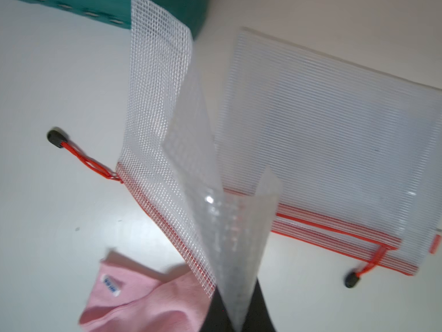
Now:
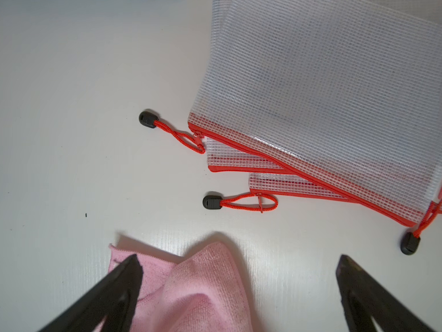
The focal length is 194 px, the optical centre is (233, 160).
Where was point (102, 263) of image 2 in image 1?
[88, 271]
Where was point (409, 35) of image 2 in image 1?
[394, 124]
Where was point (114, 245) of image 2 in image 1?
[104, 260]
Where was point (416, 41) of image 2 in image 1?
[398, 130]
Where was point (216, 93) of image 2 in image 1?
[218, 139]
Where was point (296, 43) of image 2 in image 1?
[299, 108]
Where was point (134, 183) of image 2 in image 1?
[126, 206]
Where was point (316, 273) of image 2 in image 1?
[277, 298]
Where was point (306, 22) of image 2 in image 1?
[313, 91]
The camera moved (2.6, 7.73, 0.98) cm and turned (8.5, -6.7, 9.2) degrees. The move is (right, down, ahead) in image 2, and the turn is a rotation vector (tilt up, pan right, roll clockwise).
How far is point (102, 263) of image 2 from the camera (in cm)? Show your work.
Match in image 1: (88, 271)
Lens distortion: small, but non-square pixels can throw off triangulation
Depth ≈ 22.3 cm
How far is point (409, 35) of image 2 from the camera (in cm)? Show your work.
Match in image 1: (394, 124)
Lens distortion: small, but non-square pixels can throw off triangulation
Depth ≈ 19.0 cm
